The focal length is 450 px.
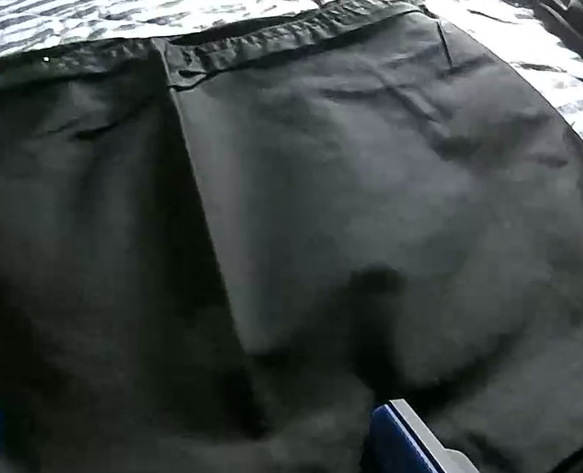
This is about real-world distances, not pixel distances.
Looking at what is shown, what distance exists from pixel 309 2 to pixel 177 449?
0.27 m

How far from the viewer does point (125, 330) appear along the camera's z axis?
0.382 feet

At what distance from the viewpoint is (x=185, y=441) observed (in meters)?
0.10

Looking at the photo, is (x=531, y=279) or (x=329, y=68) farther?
(x=329, y=68)

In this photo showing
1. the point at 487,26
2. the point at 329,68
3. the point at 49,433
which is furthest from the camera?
the point at 487,26

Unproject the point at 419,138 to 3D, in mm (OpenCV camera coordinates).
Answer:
(53, -39, 177)

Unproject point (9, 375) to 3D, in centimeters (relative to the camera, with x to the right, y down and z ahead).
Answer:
(-7.7, 3.9, 10.4)

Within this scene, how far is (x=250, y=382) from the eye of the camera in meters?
0.11

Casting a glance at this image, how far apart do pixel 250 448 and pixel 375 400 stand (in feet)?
0.12

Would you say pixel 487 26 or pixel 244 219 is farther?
pixel 487 26

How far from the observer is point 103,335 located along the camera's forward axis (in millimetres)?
114

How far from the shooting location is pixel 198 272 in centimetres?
12.9

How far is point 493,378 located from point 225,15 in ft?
0.80

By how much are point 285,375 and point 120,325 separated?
0.154ft

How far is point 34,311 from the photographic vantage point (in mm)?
113

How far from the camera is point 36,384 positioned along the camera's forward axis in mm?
104

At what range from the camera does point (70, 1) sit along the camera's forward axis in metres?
0.28

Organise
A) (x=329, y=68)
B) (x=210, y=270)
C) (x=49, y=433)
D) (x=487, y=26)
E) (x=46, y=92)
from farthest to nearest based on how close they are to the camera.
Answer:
(x=487, y=26) → (x=329, y=68) → (x=46, y=92) → (x=210, y=270) → (x=49, y=433)

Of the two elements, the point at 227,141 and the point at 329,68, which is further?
the point at 329,68

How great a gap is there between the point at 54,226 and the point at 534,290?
159mm

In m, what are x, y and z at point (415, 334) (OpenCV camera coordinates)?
(0.036, 0.027, 0.125)

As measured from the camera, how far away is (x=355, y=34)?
213 millimetres

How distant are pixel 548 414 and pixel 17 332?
0.16 metres
